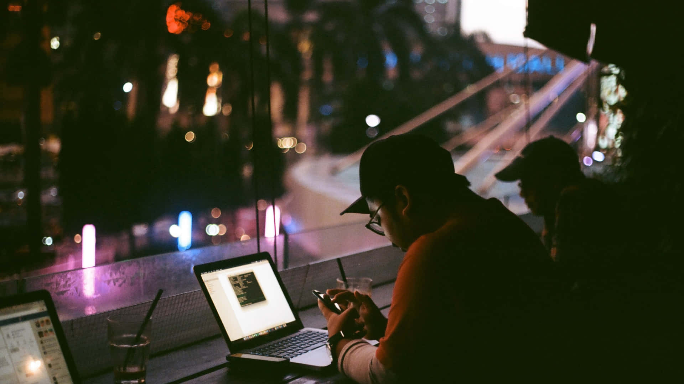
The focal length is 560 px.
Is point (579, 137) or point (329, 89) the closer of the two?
point (579, 137)

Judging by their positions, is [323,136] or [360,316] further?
[323,136]

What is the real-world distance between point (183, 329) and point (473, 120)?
481 inches

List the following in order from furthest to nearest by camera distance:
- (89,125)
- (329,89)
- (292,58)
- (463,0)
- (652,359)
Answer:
(329,89)
(292,58)
(89,125)
(463,0)
(652,359)

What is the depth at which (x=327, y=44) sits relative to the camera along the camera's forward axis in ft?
35.1

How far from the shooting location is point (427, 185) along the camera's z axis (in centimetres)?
125

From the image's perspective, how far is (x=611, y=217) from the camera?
2348 mm

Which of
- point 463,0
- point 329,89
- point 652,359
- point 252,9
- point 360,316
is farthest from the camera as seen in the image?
point 329,89

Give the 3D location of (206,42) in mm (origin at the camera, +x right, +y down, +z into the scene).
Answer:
(-1953, -2153, 8094)

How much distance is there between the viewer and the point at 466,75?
11344 millimetres

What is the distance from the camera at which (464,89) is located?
8492 mm

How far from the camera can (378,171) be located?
1.29 m

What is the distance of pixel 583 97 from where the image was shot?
628cm

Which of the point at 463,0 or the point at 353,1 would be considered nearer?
the point at 463,0

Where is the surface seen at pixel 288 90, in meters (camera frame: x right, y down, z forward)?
(-1.08, -2.05, 11.34)

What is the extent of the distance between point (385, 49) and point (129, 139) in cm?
507

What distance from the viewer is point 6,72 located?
5.27 meters

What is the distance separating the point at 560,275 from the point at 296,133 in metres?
15.1

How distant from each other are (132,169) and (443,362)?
828cm

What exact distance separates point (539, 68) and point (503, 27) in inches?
33.7

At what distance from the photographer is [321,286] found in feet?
7.98

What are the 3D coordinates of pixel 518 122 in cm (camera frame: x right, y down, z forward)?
(185, -73, 588)

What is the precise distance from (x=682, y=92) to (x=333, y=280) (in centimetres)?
247
